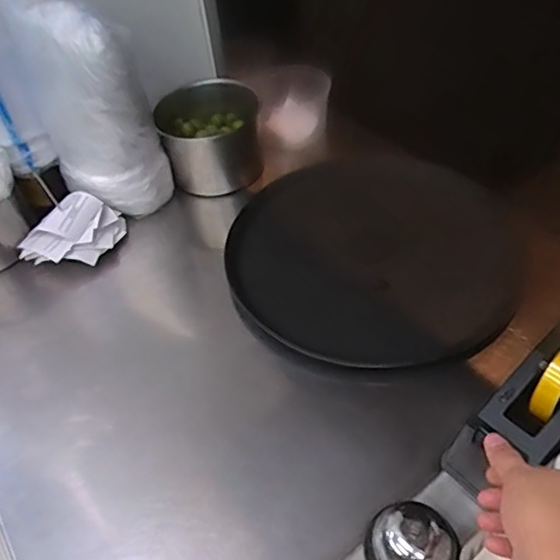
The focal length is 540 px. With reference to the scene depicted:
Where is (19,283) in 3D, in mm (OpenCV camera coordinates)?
(-383, 4, 794)

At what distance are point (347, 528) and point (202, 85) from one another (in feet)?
2.281

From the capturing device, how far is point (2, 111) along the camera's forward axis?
2.353ft

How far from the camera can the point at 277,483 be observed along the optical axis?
545 millimetres

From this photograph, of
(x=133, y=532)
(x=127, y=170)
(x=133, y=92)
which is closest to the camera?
(x=133, y=532)

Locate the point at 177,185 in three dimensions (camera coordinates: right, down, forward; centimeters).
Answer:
(-16.1, -14.9, 85.3)

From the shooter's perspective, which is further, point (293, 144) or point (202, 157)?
point (293, 144)

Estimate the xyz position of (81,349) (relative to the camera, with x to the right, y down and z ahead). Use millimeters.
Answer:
(-332, 116, 906)

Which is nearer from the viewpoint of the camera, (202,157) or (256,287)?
(256,287)

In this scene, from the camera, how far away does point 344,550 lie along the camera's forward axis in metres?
0.494

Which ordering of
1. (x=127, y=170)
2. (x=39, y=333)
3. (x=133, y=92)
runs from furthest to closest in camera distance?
1. (x=39, y=333)
2. (x=127, y=170)
3. (x=133, y=92)

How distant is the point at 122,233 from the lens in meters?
0.812

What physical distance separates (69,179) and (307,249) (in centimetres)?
38.2

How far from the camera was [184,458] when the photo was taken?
0.576 m

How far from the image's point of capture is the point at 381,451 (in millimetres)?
571

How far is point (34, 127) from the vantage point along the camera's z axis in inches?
28.94

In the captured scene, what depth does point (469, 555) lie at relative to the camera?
17.12 inches

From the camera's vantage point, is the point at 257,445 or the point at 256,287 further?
the point at 256,287

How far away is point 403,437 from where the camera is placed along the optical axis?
581 mm

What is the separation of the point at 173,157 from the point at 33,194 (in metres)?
0.212

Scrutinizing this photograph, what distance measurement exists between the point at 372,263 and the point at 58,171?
0.488 m

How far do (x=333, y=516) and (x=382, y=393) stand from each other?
156 mm

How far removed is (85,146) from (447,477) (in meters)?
0.606
